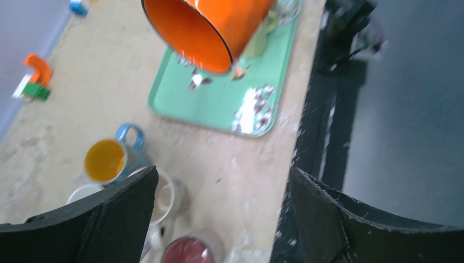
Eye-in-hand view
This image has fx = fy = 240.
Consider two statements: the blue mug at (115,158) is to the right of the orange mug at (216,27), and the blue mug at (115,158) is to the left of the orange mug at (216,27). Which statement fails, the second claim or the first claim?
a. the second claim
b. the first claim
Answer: b
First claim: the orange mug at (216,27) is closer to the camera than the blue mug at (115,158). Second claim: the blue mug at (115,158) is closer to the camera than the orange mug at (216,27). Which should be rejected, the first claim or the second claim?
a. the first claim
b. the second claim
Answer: b
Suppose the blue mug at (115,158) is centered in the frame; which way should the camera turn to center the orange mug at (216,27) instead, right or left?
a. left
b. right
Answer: b
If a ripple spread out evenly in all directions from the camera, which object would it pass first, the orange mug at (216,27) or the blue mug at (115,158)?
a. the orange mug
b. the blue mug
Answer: a
